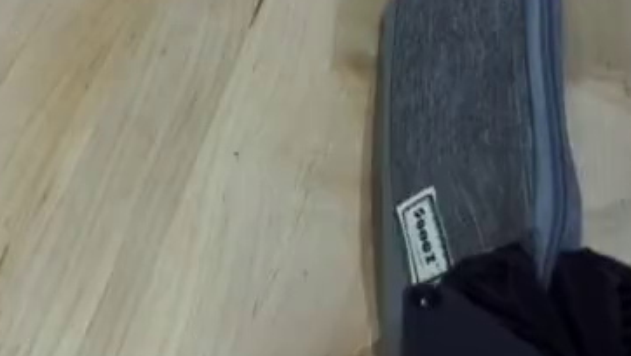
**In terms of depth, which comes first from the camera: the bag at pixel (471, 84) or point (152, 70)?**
the bag at pixel (471, 84)

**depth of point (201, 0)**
~34.1 cm

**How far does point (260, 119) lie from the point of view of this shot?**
~30.7 cm

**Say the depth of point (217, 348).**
~25.0 cm

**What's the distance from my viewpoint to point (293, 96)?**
~31.7 cm

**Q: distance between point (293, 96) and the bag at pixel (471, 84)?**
~10.5 cm

